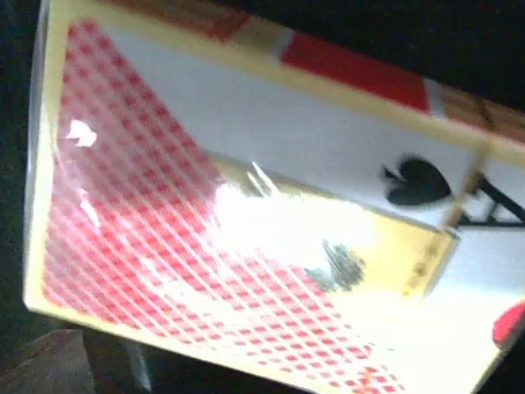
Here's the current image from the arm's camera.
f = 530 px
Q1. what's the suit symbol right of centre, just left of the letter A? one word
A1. Spade

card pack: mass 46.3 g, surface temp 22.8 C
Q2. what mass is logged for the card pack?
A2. The card pack's logged mass is 46.3 g.

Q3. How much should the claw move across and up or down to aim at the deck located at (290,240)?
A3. 0.01 m to the left; 0.02 m up.

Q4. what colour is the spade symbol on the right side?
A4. The spade symbol is black.

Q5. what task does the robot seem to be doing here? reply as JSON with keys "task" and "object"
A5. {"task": "handling or inspecting an item up close", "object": "shiny pack with playing card designs"}

